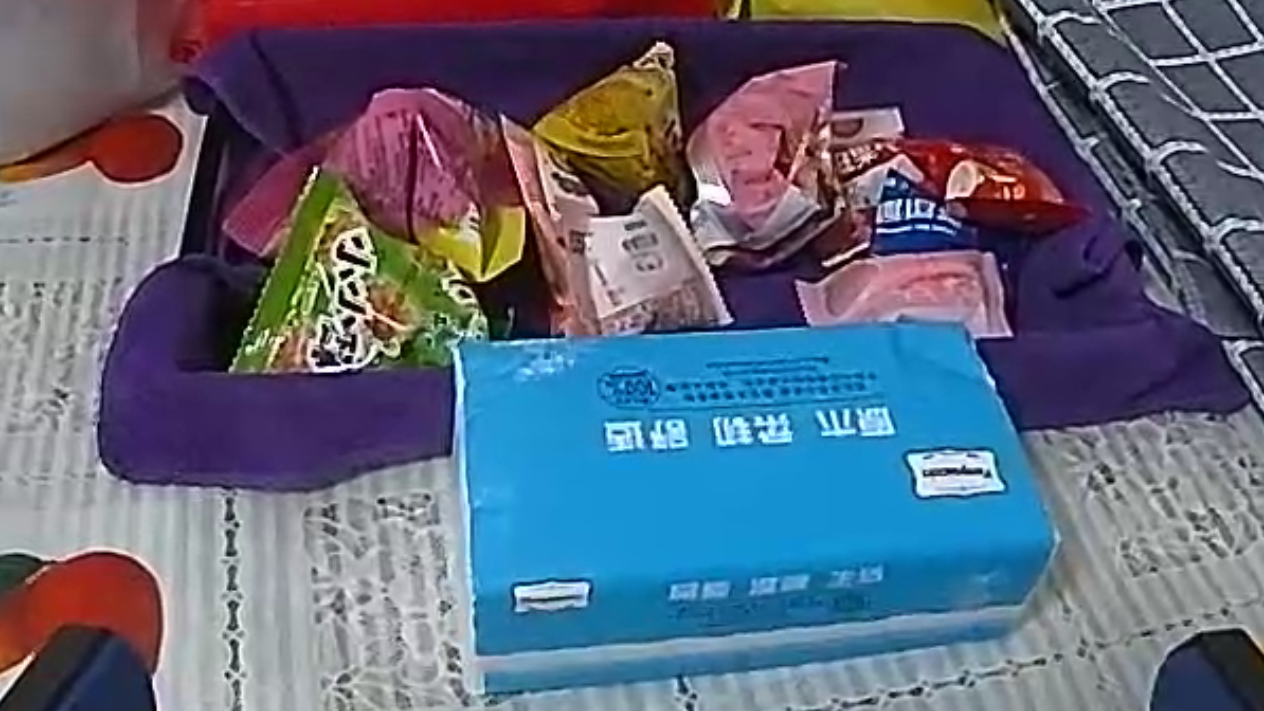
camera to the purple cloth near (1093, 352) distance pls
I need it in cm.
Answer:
Around 41.9 centimeters.
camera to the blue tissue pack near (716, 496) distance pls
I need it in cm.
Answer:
Around 32.9 centimeters.
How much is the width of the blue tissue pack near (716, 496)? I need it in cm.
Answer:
I'd estimate 9.4 centimeters.
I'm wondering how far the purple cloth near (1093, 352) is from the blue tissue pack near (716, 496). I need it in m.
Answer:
They're about 0.162 meters apart.
